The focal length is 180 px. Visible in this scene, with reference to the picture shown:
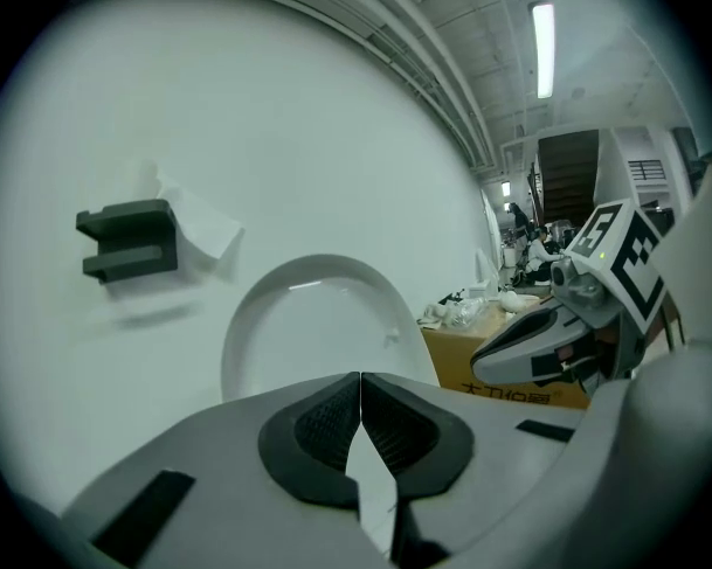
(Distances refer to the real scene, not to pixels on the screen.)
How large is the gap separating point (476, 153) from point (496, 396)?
3481 mm

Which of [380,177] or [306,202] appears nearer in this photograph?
[306,202]

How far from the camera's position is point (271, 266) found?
1.237ft

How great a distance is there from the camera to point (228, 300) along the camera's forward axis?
311 mm

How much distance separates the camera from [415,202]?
0.861 metres

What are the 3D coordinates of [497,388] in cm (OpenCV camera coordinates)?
(51.3, 37.9, 48.1)

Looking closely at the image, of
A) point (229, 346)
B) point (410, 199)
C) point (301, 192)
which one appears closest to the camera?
point (229, 346)

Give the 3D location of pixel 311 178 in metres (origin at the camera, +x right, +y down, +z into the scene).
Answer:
(-0.128, -0.306, 0.457)

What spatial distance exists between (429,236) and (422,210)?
0.488 ft

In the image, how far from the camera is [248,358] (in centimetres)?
19.1

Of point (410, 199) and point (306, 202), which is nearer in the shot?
point (306, 202)

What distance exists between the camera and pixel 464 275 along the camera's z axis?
1.364 meters

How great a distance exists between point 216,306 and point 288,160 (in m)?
0.408

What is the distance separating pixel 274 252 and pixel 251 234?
0.212 feet

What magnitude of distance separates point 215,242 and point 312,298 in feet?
0.727

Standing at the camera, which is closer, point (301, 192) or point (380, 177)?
point (301, 192)

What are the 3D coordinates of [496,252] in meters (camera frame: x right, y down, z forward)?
(3.160, -0.723, 3.335)

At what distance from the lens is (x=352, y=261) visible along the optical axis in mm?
301

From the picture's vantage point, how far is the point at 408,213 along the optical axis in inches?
31.27

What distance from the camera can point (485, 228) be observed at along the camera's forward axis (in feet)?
9.012

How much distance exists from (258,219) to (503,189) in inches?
221.02

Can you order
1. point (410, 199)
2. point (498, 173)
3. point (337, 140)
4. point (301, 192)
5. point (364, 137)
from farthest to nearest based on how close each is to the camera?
1. point (498, 173)
2. point (410, 199)
3. point (364, 137)
4. point (337, 140)
5. point (301, 192)

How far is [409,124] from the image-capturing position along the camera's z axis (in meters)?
0.986
